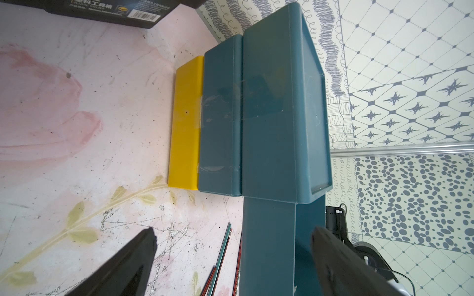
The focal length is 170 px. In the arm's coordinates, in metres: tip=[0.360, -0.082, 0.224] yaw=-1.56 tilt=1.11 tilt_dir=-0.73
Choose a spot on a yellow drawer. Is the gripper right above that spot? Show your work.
Yellow drawer: pixel (186, 122)
Spot straight below the gripper: (105, 211)
Offset right in the image ≈ 0.070 m
Offset up in the image ≈ 0.122 m
Image right, in the arm's axes = (cos(yaw), sin(yaw)) = (cos(-1.56), sin(-1.56)) = (0.011, -1.000)
Image up, in the arm's axes = (-sin(yaw), cos(yaw)) = (1.000, 0.011)
Move = offset right × image right + offset up × image up = 0.070 × (0.011, -1.000) + 0.122 × (1.000, 0.011) = (0.123, -0.069) m
Goal = tip + move = (0.360, -0.082) + (0.123, -0.069) = (0.483, -0.151) m
Distance to move = √(0.123² + (-0.069)²) = 0.141 m
Lined up (within 0.02 m)? 0.141 ≥ 0.02, so no
